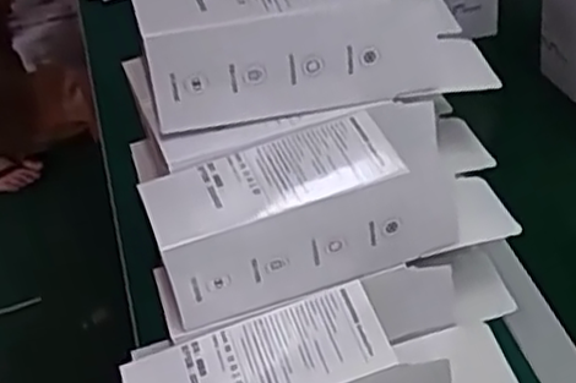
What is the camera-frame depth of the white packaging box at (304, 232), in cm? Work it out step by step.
Opposite edges: (165, 280), (482, 181)
Real span across the line of sight ≈ 22.9 cm
Span in the image = √((482 − 165)² + (280 − 181)²) = 332 px
Focal length ≈ 830 px
Depth = focal length × real span / span in the image = 830 × 22.9 / 332 = 57.2 cm
